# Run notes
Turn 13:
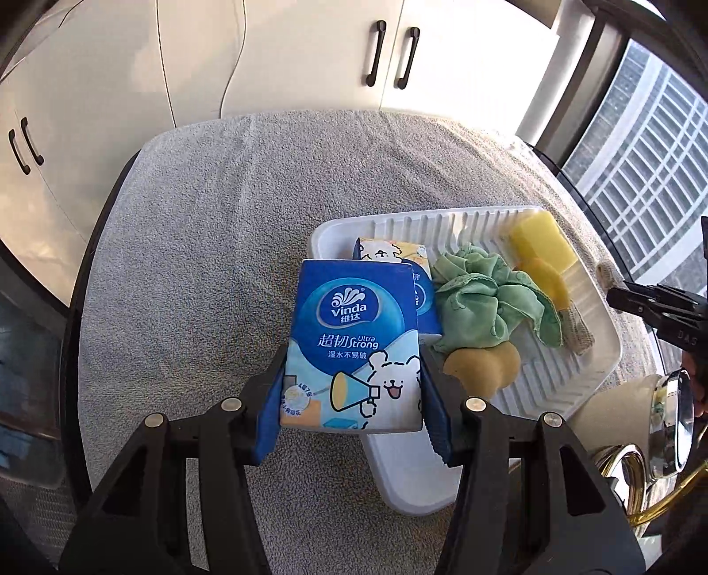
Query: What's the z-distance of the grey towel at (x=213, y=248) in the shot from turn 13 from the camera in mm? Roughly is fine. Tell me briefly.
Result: 200 mm, roughly.
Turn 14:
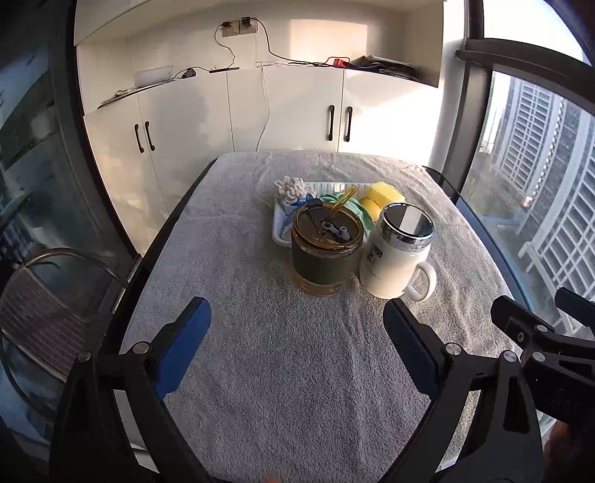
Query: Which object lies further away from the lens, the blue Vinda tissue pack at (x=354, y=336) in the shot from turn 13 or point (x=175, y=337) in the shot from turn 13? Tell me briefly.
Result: It's point (x=175, y=337) in the shot from turn 13.
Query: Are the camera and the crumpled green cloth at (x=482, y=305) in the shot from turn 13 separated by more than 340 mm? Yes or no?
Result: No
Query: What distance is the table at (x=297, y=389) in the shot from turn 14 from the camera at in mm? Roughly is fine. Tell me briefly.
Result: 220 mm from the camera.
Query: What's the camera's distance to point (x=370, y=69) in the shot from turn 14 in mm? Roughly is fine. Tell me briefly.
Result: Roughly 675 mm from the viewpoint.
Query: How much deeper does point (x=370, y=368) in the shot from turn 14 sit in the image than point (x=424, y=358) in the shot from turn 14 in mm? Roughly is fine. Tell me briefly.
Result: I'd say 167 mm.
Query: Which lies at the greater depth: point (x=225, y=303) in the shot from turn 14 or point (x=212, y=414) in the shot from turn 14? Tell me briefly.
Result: Point (x=225, y=303) in the shot from turn 14 is more distant.
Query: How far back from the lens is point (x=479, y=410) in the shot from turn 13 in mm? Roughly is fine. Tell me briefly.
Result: Roughly 69 mm from the viewpoint.
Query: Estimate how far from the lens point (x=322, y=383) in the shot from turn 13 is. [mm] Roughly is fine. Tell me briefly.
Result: Looks like 93 mm.
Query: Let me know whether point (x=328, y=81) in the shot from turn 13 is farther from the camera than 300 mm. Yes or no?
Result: Yes
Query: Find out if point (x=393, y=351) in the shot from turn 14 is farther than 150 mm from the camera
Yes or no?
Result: Yes
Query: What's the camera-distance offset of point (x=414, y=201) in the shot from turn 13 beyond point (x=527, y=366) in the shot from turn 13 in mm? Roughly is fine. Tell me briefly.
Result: 78 mm farther.
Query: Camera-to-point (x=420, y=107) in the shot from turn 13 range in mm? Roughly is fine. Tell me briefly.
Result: Point (x=420, y=107) in the shot from turn 13 sits about 446 mm away.
